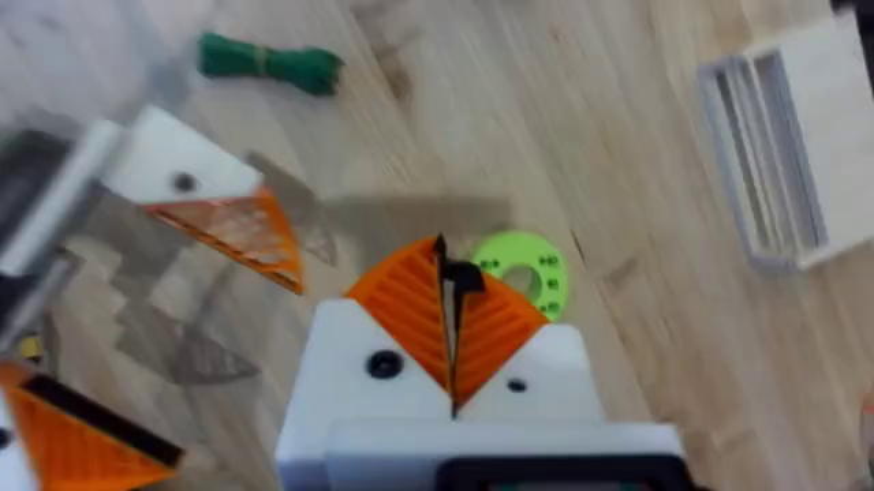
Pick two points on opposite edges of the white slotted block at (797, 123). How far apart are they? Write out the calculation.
Real span ~ 18.2 cm
Endpoints: (770, 47), (843, 252)
Span in the image = sqrt((843 - 770)**2 + (252 - 47)**2) = 218 px
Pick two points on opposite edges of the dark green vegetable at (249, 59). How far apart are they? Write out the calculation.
Real span ~ 9.7 cm
Endpoints: (199, 51), (338, 75)
Span in the image = sqrt((338 - 199)**2 + (75 - 51)**2) = 141 px
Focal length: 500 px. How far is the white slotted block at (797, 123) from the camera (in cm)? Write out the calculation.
Depth = focal length * real span / span in the image = 500 * 18.2 / 218 = 41.7 cm
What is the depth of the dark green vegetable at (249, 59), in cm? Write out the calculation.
Depth = focal length * real span / span in the image = 500 * 9.7 / 141 = 34.4 cm
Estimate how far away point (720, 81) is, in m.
0.44
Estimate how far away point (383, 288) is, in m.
0.17
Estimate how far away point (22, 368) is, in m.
0.22
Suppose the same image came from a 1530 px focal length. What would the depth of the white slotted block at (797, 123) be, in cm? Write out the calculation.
Depth = focal length * real span / span in the image = 1530 * 18.2 / 218 = 127.7 cm
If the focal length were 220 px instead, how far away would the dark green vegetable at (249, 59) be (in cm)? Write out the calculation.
Depth = focal length * real span / span in the image = 220 * 9.7 / 141 = 15.1 cm
